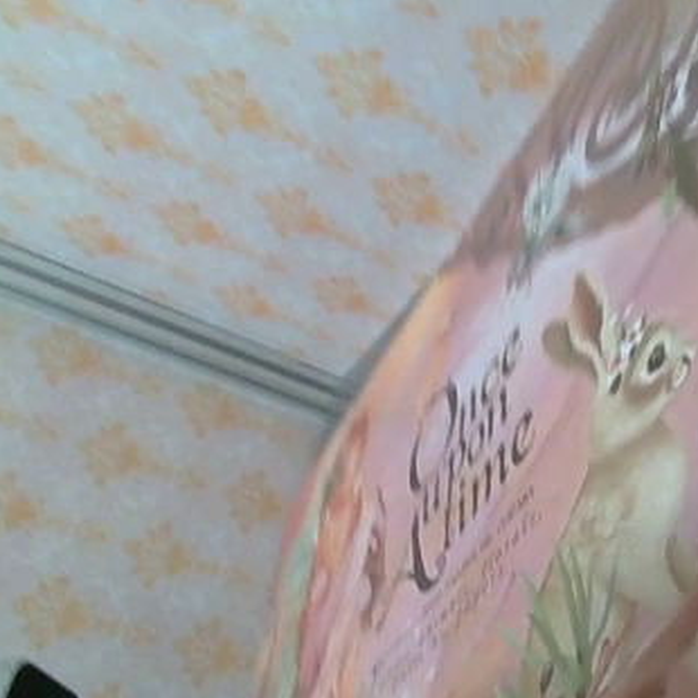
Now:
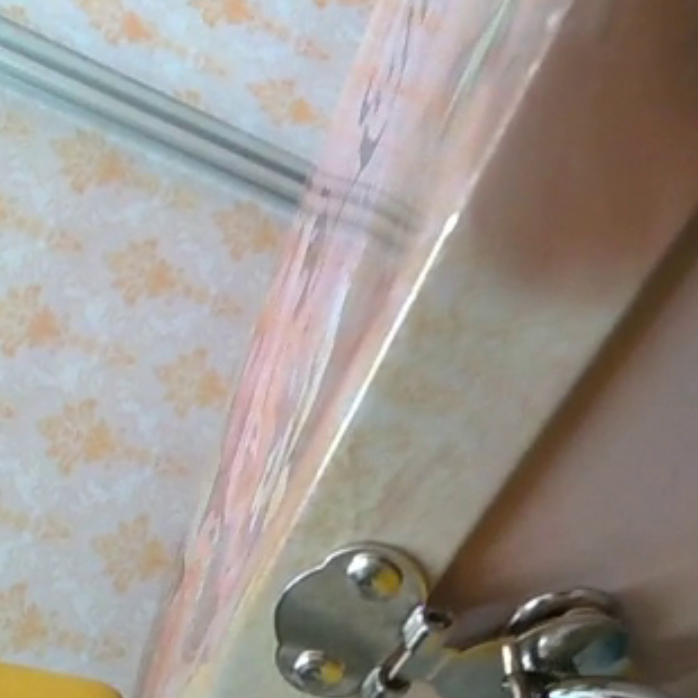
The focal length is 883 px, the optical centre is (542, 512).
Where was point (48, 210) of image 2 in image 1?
[24, 402]
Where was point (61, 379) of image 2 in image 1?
[36, 559]
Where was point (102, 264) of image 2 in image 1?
[75, 449]
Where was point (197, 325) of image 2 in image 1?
[163, 500]
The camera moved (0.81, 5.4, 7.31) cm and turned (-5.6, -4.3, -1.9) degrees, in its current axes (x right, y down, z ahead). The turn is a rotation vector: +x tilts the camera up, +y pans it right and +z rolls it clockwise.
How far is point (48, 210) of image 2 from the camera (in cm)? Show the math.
Same point in image 1: (24, 402)
Lens distortion: small
Corrected for the turn = (24, 402) rotated by (5.6, 4.3, 1.9) degrees = (107, 303)
Parallax in y = 303 - 210 = 93 px
Pixels from centre = 303 - 512 = -209 px
Depth = (focal length * move down - pixels from centre * move ahead) / parallax = (883 * 5.4 - (-209) * 7.31) / 93 = (4768.2 - (-1527.79)) / 93 = 6295.99 / 93 = 67.7 cm
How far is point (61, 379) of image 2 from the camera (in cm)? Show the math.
Same point in image 1: (36, 559)
Lens distortion: small
Corrected for the turn = (36, 559) rotated by (5.6, 4.3, 1.9) degrees = (121, 457)
Parallax in y = 457 - 379 = 78 px
Pixels from centre = 457 - 512 = -55 px
Depth = (focal length * move down - pixels from centre * move ahead) / parallax = (883 * 5.4 - (-55) * 7.31) / 78 = (4768.2 - (-402.05)) / 78 = 5170.25 / 78 = 66.3 cm
